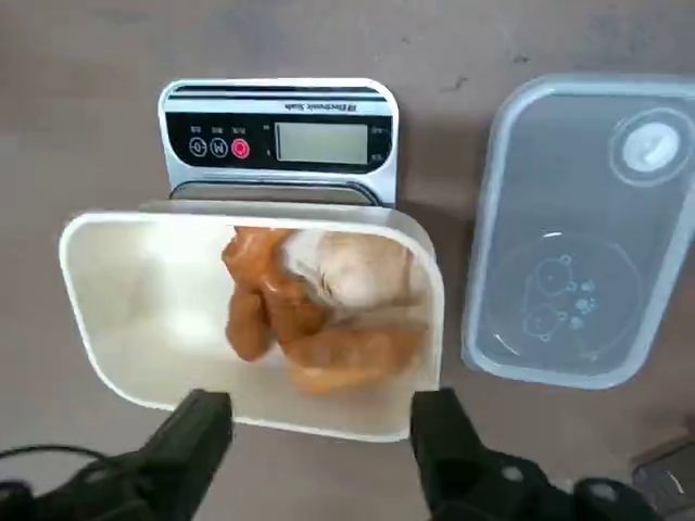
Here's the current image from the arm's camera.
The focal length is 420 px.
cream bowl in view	Y
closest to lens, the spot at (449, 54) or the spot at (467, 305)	spot at (449, 54)
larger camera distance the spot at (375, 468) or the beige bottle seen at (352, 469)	Not found
